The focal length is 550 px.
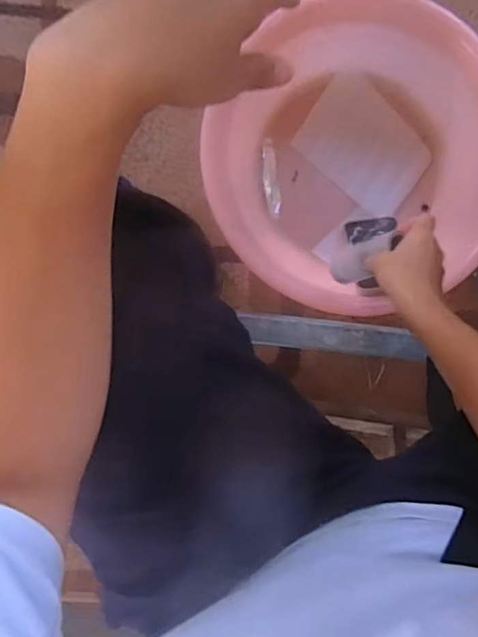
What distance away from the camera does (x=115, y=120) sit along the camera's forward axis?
0.224 meters

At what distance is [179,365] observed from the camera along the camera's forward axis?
0.382 meters

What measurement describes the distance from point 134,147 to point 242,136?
6.30 inches

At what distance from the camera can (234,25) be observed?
250mm

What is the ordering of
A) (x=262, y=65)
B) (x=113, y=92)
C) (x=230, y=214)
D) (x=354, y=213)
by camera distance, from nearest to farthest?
(x=113, y=92), (x=262, y=65), (x=230, y=214), (x=354, y=213)

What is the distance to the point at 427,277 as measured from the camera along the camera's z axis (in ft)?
1.434

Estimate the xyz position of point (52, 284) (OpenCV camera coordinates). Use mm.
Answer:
(-76, -14, 239)

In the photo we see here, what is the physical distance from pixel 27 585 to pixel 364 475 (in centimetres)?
25.3

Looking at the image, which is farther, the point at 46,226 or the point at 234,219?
the point at 234,219

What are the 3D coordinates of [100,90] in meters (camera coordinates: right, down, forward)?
(-0.052, -0.087, 0.215)

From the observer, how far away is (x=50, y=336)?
0.803ft

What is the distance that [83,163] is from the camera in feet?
0.732

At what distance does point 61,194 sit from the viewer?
8.86 inches

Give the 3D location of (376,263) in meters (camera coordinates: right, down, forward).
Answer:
(0.126, -0.051, 0.488)

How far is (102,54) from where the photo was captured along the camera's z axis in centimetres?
21.2

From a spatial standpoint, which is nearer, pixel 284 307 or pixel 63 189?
pixel 63 189

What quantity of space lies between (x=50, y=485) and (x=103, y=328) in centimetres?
7.4

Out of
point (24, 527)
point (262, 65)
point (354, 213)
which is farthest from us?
point (354, 213)

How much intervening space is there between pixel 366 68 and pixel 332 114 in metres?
0.071

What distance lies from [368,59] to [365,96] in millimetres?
44

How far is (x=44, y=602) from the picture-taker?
22.8 centimetres

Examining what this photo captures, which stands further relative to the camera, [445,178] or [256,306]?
[256,306]

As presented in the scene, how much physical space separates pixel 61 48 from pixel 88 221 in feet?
0.215
